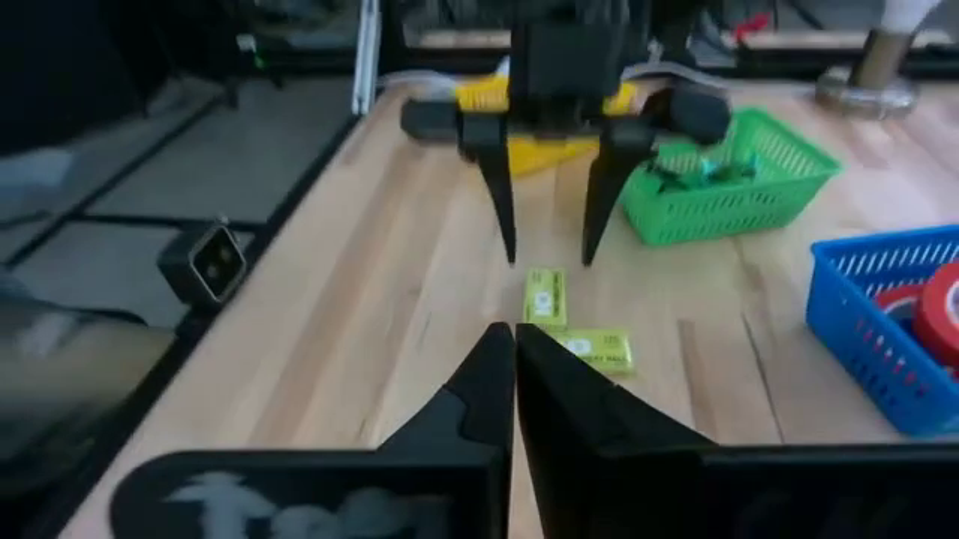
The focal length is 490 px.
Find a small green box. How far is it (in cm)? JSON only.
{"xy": [746, 204], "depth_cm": 36.0}
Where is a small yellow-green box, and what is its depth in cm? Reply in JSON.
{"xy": [544, 306], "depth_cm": 33.4}
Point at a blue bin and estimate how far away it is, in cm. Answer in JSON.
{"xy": [866, 264], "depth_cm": 30.1}
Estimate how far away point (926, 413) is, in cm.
23.9
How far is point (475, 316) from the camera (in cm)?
34.1
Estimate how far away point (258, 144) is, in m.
2.423
